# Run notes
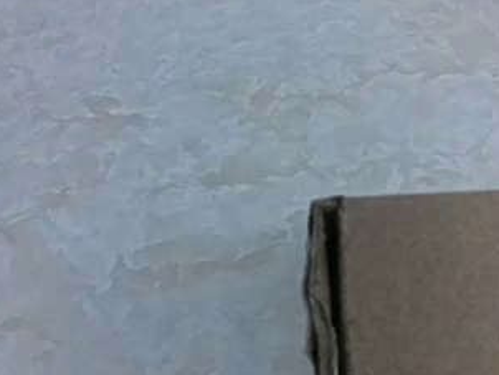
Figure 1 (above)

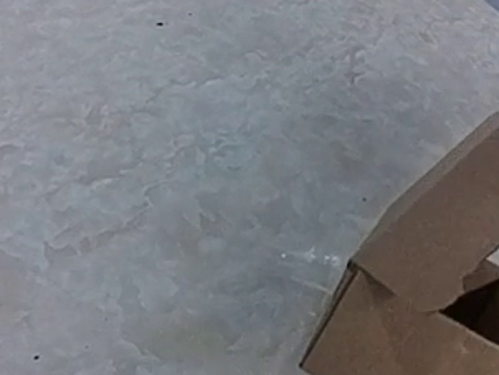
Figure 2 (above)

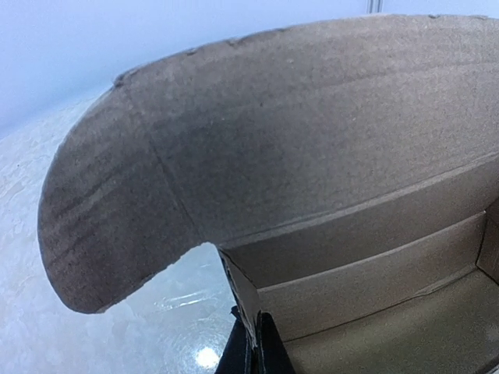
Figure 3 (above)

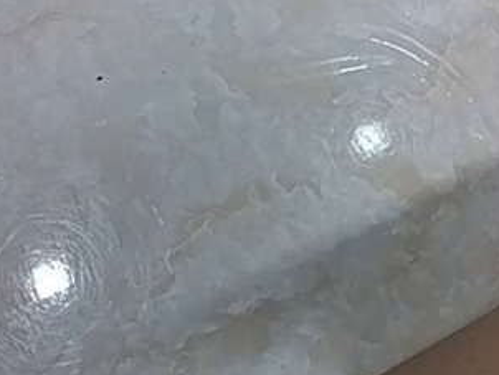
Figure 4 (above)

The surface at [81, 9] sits 11.0 inches from the camera.
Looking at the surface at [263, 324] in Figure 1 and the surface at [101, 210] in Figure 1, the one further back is the surface at [101, 210] in Figure 1.
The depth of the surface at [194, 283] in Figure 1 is 9.9 inches.
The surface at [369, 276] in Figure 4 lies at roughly 10.7 inches from the camera.
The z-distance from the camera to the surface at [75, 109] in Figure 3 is 15.6 inches.
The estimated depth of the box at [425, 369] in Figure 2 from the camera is 8.7 inches.
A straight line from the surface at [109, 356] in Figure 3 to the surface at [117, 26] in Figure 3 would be 19.6 inches long.
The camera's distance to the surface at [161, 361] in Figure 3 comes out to 6.1 inches.
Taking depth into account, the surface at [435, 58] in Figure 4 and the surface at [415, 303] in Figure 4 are 5.7 inches apart.
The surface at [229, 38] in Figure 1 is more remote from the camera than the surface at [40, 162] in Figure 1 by 2.3 inches.
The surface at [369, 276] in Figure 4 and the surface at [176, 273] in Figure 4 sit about 3.6 inches from each other.
